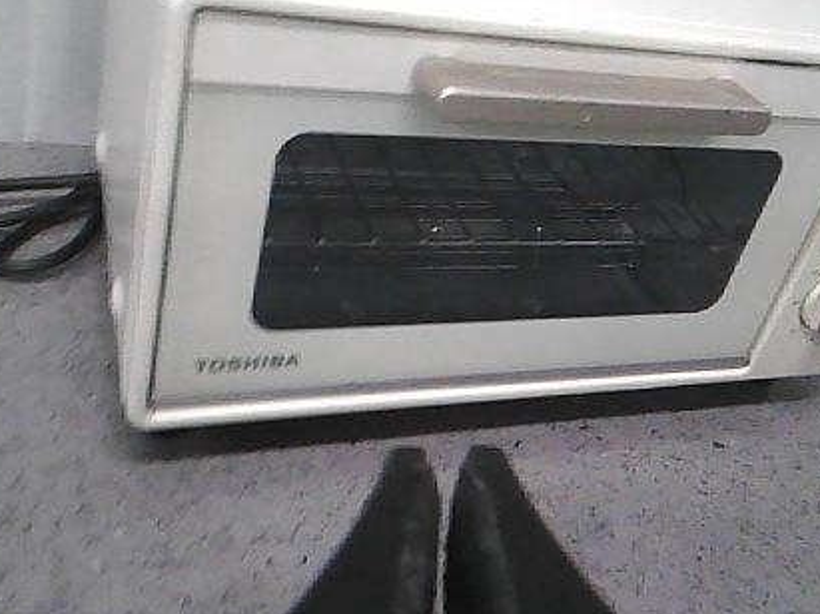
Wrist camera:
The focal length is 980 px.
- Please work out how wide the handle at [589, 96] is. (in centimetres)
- Roughly 2 centimetres.
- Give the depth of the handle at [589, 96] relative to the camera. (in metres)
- Somewhere near 0.34 metres.
